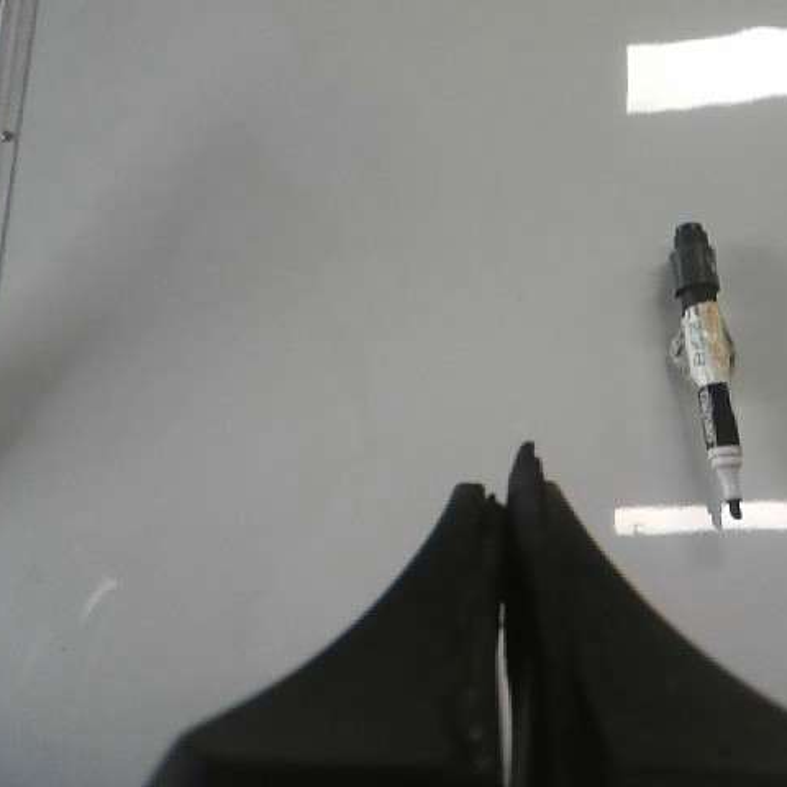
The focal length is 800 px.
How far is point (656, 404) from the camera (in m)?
0.38
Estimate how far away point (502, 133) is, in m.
0.43
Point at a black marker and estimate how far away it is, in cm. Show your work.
Location: (702, 345)
Opposite edges: (686, 223), (718, 480)
Apparent size = √((718 - 686)² + (480 - 223)²) = 259 px
Real size ≈ 12.0 cm
Depth = focal length · real size / apparent size = 800 · 12.0 / 259 = 37.1 cm
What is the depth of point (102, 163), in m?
0.44
